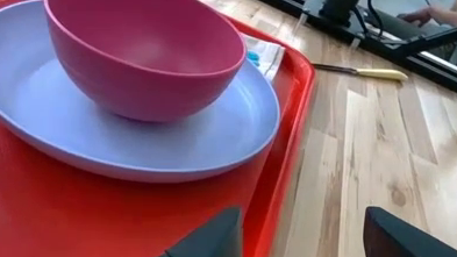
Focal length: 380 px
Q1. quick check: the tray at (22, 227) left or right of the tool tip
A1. Left

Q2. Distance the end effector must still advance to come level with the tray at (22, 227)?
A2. Approx. 9.7 cm

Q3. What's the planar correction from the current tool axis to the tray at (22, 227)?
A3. Left 15.9 cm and down 5.6 cm

